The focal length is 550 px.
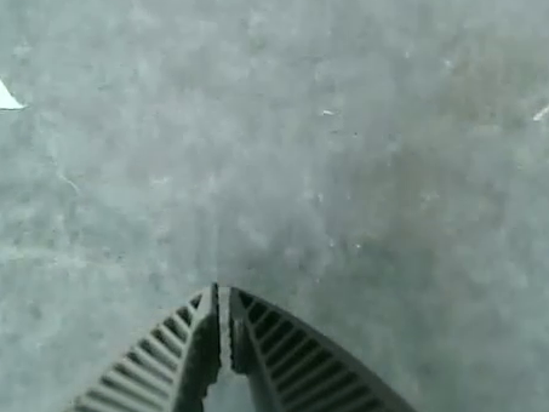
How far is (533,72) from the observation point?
0.180 metres

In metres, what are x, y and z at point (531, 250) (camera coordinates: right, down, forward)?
(0.076, 0.013, 0.163)

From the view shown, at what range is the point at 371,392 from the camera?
9.2cm

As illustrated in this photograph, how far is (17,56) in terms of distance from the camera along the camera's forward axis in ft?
0.571

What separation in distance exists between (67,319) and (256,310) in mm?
61

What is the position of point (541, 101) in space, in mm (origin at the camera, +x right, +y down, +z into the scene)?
(85, -33, 177)

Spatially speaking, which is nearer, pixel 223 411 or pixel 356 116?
pixel 223 411

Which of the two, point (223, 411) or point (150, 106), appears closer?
point (223, 411)

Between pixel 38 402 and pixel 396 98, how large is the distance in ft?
0.451

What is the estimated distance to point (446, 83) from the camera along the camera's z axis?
17.8 centimetres

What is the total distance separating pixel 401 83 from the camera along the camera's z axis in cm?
17.8

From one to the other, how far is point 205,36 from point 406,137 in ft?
0.238

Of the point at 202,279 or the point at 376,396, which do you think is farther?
the point at 202,279

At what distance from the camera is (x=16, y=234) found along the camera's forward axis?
0.517 ft

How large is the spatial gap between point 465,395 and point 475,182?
62 mm

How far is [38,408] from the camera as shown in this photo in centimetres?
14.5

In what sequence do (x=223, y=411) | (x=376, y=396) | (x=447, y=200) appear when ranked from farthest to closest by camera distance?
(x=447, y=200) → (x=223, y=411) → (x=376, y=396)

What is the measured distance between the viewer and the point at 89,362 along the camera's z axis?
14.8cm

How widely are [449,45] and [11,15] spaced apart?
0.143m

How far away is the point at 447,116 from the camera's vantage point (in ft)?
0.573

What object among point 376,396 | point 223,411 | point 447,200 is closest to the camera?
point 376,396

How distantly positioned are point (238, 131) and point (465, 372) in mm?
96

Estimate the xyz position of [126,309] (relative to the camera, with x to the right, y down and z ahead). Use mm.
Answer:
(-42, 29, 153)
